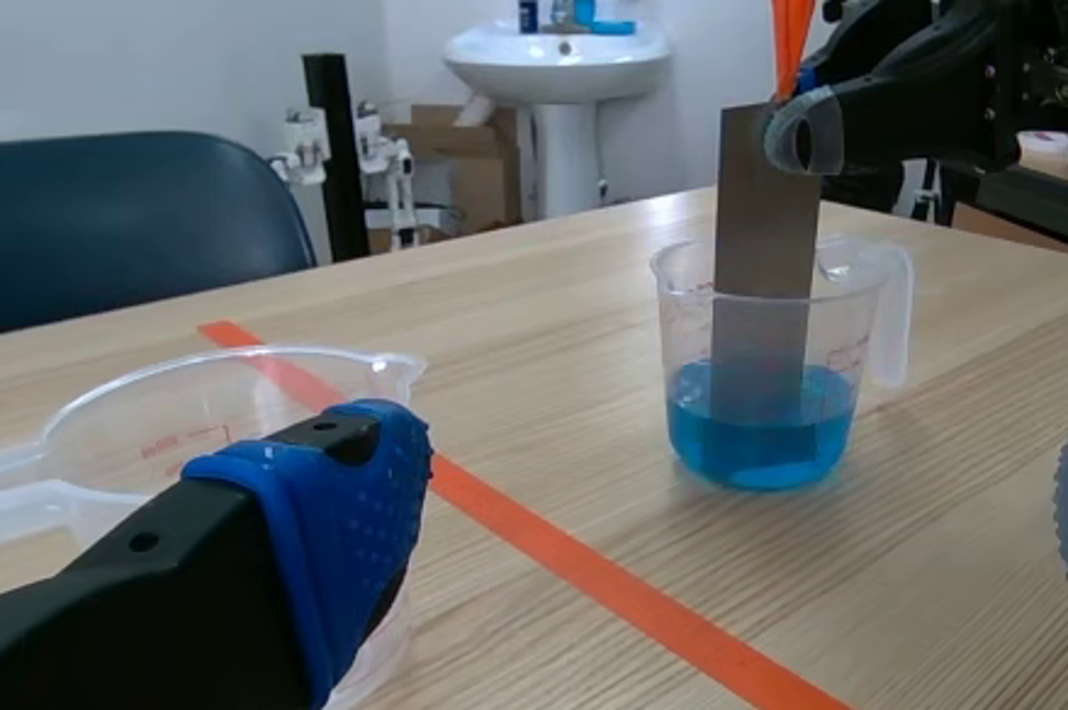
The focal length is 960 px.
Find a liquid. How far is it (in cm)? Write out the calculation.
Position in the image: (782, 436)
Edges: (669, 425), (847, 429)
Apparent span = sqrt((847 - 669)**2 + (429 - 425)**2) = 178 px
Actual span ~ 7.1 cm
Depth = focal length * actual span / apparent span = 960 * 7.1 / 178 = 38.3 cm
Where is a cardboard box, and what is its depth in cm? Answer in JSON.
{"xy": [480, 151], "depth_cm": 255.2}
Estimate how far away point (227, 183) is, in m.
0.71
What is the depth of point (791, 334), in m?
0.35
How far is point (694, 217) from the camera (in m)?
0.81
